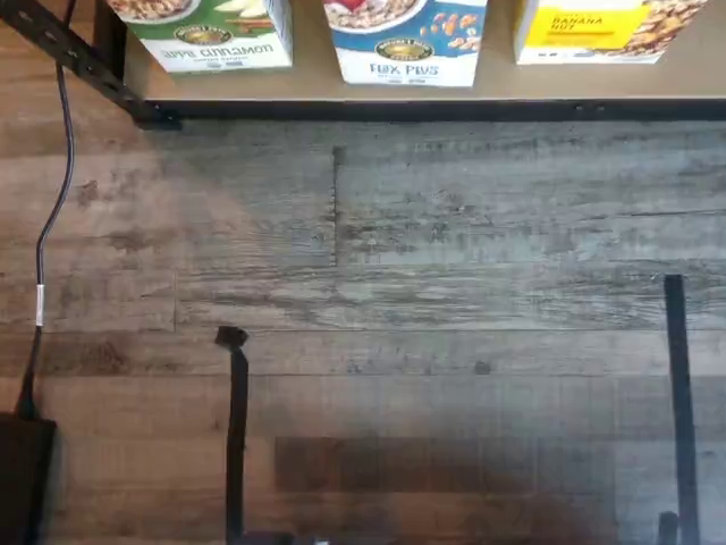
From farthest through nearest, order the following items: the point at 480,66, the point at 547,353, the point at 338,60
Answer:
the point at 547,353 > the point at 480,66 > the point at 338,60

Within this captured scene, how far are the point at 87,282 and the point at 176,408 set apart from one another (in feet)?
0.56

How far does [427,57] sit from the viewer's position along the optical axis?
593 mm

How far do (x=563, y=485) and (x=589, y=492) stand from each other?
26 mm

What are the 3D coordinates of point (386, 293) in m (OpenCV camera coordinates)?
(0.015, 0.009, 0.731)

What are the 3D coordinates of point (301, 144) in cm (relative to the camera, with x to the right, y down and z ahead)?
(-7.9, -15.4, 75.1)

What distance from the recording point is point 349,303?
0.73m

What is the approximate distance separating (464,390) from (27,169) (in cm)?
54.5

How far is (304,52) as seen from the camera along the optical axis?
0.68 meters

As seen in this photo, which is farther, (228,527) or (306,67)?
(228,527)

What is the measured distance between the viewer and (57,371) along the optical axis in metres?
0.76

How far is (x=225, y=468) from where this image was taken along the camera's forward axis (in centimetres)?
73.7

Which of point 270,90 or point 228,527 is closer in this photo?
point 270,90

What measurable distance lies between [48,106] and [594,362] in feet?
2.18

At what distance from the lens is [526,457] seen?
0.71 metres

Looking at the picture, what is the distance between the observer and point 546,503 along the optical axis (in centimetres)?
70.4

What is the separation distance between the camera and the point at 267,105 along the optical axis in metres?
0.69

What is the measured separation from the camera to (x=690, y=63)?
65.0 cm

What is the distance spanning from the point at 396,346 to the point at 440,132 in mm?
236

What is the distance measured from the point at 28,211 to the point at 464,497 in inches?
22.53

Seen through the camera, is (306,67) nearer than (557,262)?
Yes

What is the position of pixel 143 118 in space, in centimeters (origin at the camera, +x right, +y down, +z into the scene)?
(-24.4, -17.6, 73.1)

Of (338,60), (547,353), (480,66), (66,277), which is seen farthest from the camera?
(66,277)
